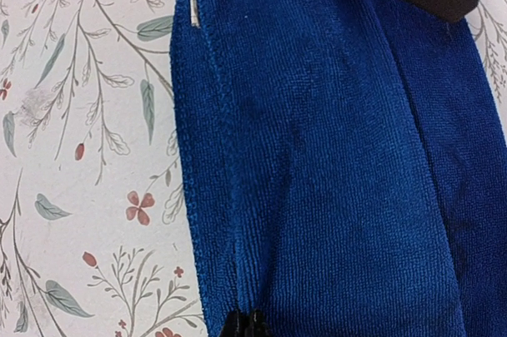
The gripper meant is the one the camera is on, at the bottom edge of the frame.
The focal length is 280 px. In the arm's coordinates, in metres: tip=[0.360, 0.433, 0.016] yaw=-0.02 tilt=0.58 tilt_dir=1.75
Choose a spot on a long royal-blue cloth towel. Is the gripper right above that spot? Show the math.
Long royal-blue cloth towel: pixel (326, 215)
Going straight down, the gripper lands at: (246, 318)
Offset right in the image ≈ 0.029 m
Offset up in the image ≈ 0.038 m
Image right, in the arm's axes = (cos(yaw), sin(yaw)) = (cos(-0.02), sin(-0.02)) = (1.000, -0.020)
Image up, in the arm's axes = (-sin(yaw), cos(yaw)) = (0.020, 1.000)
Move = offset right × image right + offset up × image up = 0.029 × (1.000, -0.020) + 0.038 × (0.020, 1.000) = (0.030, 0.037) m
Target = tip + move = (0.360, 0.433) + (0.030, 0.037) = (0.390, 0.470) m
Length of the move = √(0.030² + 0.037²) = 0.048 m
Lined up (within 0.02 m)? 0.048 ≥ 0.02, so no
